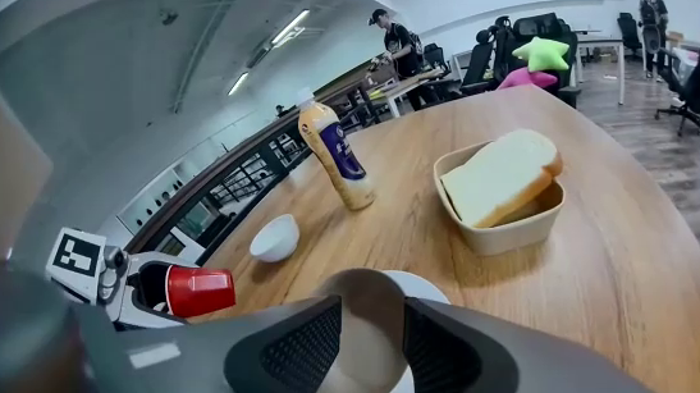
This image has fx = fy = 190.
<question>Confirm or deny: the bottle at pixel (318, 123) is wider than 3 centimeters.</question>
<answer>Yes.</answer>
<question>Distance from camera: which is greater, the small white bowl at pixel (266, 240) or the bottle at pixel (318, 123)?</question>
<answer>The small white bowl.</answer>
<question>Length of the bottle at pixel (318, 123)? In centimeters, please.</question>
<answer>21.6 centimeters.</answer>
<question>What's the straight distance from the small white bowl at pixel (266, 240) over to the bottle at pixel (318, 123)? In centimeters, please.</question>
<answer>23.9 centimeters.</answer>
